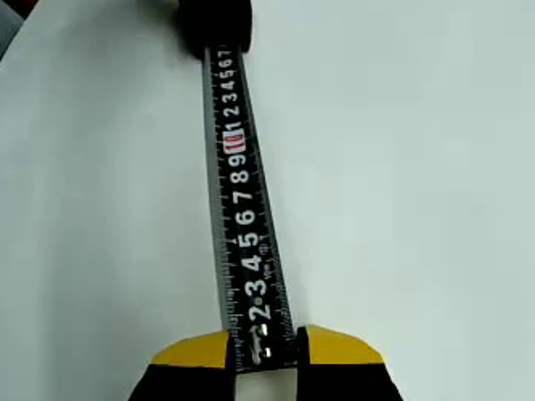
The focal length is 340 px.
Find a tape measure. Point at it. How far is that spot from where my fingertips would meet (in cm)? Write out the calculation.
Where the fingertips would meet: at (278, 319), depth ≈ 12.5 cm
Tape measure: at (253, 291), depth ≈ 12.3 cm
Ahead = object depth - fingertip depth = 12.3 - 12.5 = -0.2 cm
Right of the fingertips ≈ -1.0 cm
Down from the fingertips ≈ -1.4 cm
Distance = √(ahead² + right² + down²) = √((-0.2)² + (-1.0)² + (-1.4)²) = 1.7 cm
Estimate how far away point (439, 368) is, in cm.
11.2
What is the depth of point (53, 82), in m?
0.215
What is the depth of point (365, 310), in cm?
12.8
